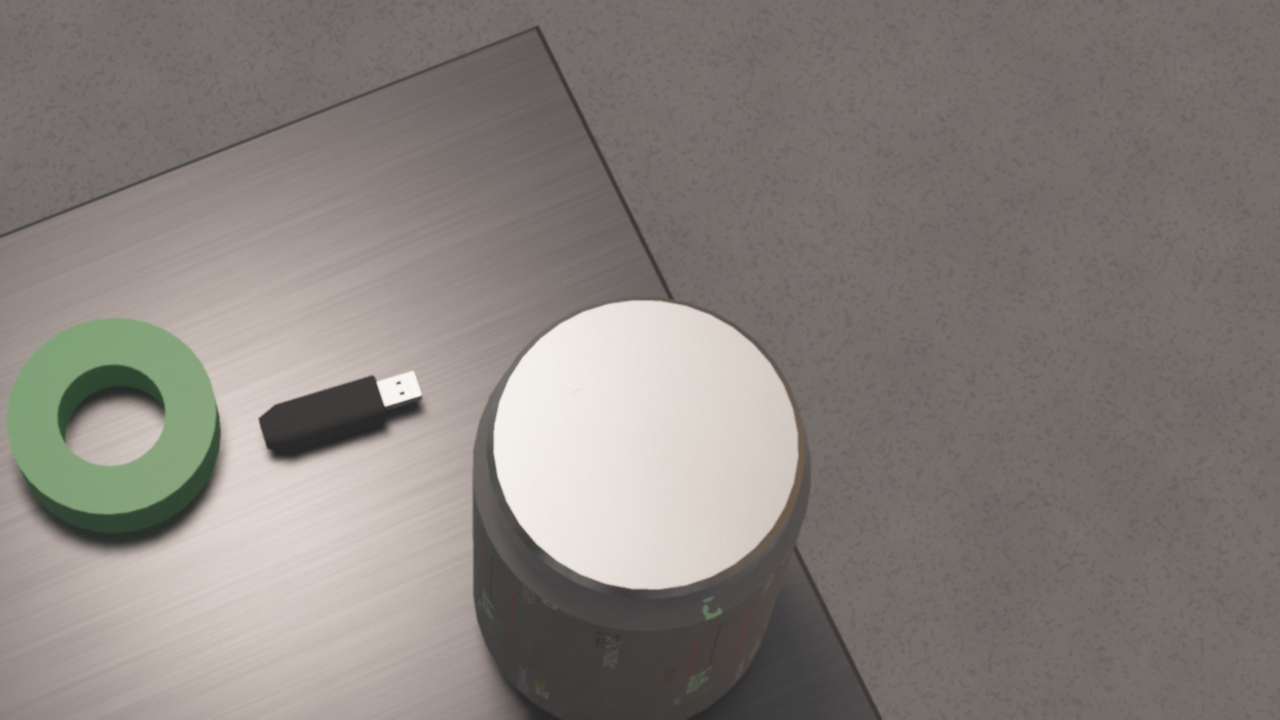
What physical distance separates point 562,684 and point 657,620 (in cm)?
7.9

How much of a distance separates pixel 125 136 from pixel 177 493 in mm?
926

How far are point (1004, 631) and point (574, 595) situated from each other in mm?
963

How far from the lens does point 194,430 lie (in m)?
0.892

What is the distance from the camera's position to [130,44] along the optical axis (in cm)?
180.3

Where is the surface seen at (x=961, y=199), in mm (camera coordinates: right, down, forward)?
(193, -96, 1796)

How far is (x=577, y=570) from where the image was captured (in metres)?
0.758

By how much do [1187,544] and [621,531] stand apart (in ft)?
3.345

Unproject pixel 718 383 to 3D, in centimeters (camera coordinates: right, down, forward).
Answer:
(2.0, 0.6, 77.7)

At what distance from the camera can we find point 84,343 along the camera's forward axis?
899 mm

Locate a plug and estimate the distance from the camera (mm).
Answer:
(335, 411), 903 mm

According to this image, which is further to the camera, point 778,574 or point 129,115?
point 129,115

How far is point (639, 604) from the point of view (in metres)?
0.764

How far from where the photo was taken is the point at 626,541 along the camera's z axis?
761mm

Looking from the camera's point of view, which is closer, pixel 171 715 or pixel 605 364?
pixel 605 364

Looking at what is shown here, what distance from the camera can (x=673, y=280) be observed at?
1768mm

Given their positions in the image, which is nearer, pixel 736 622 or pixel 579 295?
pixel 736 622

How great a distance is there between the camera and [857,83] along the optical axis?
181.9 cm
